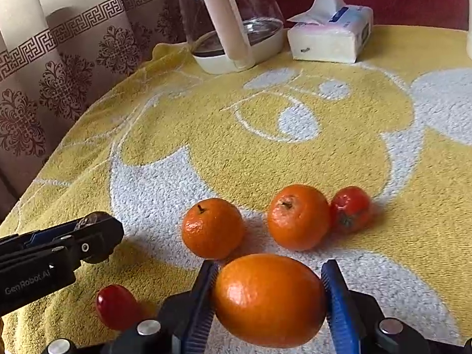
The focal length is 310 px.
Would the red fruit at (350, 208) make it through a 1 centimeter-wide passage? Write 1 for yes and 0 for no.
0

